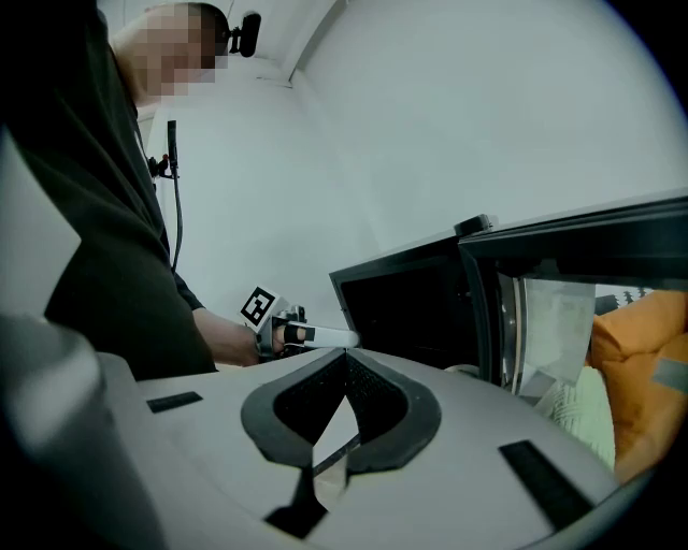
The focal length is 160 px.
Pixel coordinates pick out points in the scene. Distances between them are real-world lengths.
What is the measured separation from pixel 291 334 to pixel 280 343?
24mm

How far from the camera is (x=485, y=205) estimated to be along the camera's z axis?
478mm

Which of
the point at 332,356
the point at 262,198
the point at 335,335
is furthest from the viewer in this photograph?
the point at 262,198

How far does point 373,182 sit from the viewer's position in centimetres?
79.4

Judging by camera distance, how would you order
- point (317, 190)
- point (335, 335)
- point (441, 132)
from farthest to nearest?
point (317, 190)
point (441, 132)
point (335, 335)

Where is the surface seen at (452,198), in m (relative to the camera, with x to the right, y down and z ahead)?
(0.433, -0.300, 0.557)

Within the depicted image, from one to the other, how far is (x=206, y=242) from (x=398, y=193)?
88.6 cm

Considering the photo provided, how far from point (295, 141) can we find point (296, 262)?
2.524 feet

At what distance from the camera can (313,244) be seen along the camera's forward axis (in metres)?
0.793

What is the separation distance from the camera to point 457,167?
0.500 metres

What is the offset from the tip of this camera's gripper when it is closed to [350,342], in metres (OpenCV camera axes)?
(0.015, 0.046, 0.113)

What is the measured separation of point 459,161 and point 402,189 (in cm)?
27.8

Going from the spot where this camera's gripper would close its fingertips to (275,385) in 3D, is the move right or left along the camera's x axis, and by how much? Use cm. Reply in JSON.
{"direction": "left", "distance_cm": 2.3}

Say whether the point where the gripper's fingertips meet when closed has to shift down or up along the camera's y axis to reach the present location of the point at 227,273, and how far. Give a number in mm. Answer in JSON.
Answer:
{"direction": "up", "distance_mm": 48}

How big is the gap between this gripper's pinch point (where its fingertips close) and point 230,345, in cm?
22.5

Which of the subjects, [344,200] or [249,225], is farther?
[344,200]

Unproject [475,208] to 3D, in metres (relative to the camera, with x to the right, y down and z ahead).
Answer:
(0.504, -0.244, 0.506)

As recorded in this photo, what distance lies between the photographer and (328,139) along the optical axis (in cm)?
91.1

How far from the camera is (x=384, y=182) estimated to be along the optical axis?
0.750 m

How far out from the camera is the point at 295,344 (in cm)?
21.6

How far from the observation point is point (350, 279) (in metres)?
0.379

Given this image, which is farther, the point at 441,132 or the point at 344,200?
the point at 344,200

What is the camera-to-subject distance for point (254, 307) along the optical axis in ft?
0.766

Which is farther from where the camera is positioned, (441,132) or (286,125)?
(286,125)

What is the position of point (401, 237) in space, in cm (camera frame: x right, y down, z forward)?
(27.9, -16.9, 77.0)

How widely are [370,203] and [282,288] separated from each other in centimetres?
63.2

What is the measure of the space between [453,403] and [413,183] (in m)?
0.805
